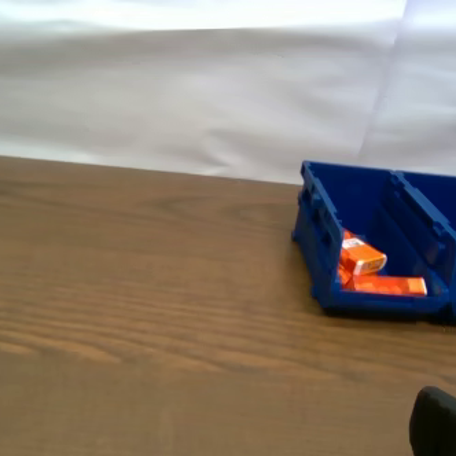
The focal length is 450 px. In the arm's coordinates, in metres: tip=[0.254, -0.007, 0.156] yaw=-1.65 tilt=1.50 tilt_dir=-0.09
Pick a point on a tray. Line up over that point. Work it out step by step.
Tray: pixel (377, 297)
Spot straight below the gripper: below the image
Error right in the image ≈ 0.152 m
Error up in the image ≈ 0.232 m
Image right, in the arm's axes = (cos(yaw), sin(yaw)) = (cos(-1.65), sin(-1.65)) = (-0.079, -0.997)
Image up, in the arm's axes = (-sin(yaw), cos(yaw)) = (0.997, -0.079)
Move = error right × image right + error up × image up = 0.152 × (-0.079, -0.997) + 0.232 × (0.997, -0.079) = (0.219, -0.170) m
Goal = tip + move = (0.254, -0.007) + (0.219, -0.170) = (0.473, -0.177) m
Length of the move = √(0.219² + (-0.170)²) = 0.277 m
Lined up before moving (within 0.02 m)? 0.277 ≥ 0.02, so no
